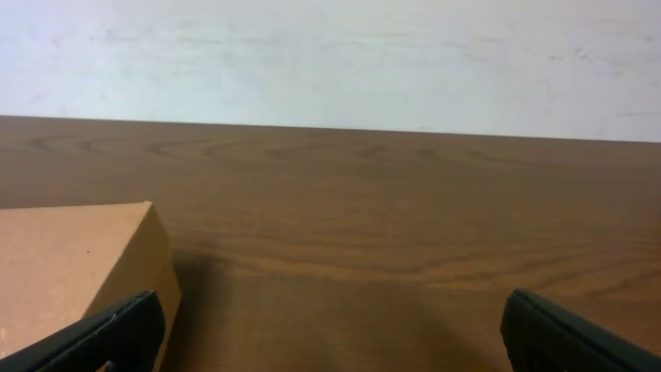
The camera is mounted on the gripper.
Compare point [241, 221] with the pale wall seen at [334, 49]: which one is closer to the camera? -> Point [241, 221].
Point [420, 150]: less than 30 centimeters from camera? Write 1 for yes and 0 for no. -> 0
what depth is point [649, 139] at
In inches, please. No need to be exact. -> 22 inches.
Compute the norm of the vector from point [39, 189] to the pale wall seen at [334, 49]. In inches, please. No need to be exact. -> 17 inches.
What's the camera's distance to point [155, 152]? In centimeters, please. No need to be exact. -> 52 centimeters.
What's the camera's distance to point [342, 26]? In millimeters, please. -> 499 millimeters.
